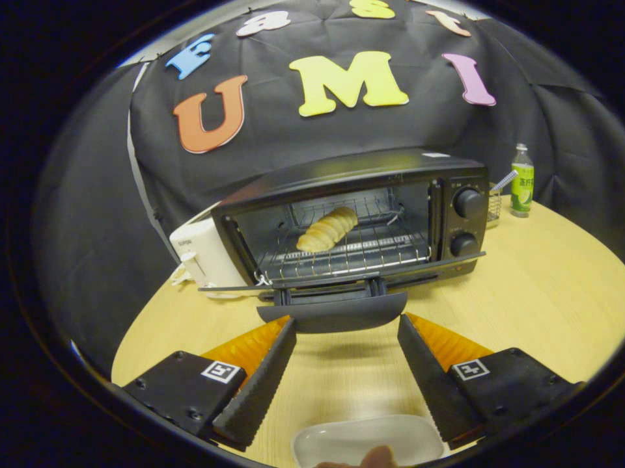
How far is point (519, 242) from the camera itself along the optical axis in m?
0.252

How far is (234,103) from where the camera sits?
523 mm

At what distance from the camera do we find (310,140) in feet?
1.884

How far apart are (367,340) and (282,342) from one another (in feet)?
0.483

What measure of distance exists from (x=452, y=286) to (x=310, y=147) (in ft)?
1.833

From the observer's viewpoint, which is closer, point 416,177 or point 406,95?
point 416,177

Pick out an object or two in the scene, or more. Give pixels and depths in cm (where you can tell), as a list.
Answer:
- white boxy appliance (202, 257): 30.8 cm
- oven (355, 221)
- door (332, 312): 13.9 cm
- food (327, 229)
- green-labelled bottle (522, 182)
- pale wood-grain tabletop (543, 305)

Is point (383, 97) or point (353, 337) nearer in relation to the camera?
point (353, 337)

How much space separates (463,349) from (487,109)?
2.905 ft

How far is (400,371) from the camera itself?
0.519ft

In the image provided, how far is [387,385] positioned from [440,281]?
0.191 metres

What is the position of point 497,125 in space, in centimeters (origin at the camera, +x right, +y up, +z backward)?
(66.6, 49.4, -43.2)

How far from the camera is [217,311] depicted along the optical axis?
12.88 inches

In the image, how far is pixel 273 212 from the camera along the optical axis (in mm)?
369

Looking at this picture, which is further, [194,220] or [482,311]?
[194,220]

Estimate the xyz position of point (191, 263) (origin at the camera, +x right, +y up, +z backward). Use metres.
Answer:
(-0.214, -0.056, -0.317)

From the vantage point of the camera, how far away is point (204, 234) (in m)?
0.288

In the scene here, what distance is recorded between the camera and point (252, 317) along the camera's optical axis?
29.8cm
